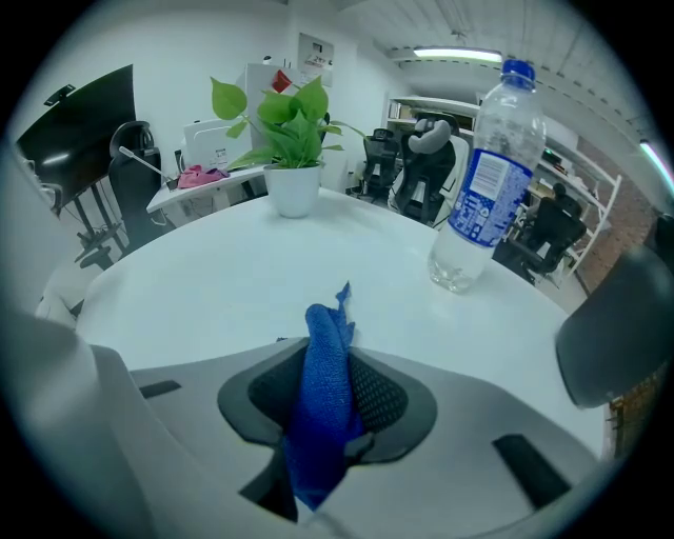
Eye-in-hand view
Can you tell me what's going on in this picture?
A gripper is holding a piece of blue fabric above a white table with a potted plant and a plastic bottle on it, in an office with desks and chairs.

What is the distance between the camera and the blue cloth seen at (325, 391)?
0.073 metres

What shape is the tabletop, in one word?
Round

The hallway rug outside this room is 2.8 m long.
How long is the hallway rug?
The hallway rug is 2.8 m long.

